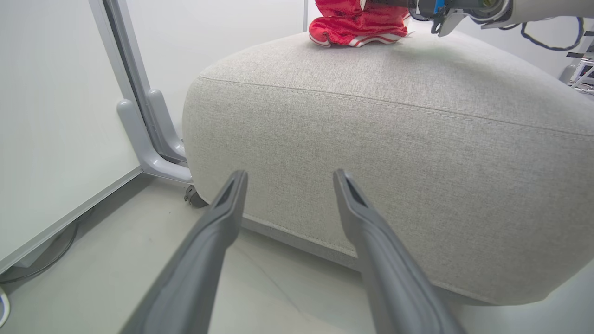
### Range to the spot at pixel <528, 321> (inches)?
13.6in

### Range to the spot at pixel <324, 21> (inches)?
12.7in

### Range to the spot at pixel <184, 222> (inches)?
20.5in

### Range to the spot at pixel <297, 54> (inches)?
12.4in

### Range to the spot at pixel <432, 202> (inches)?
9.2in

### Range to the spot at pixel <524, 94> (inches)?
8.4in

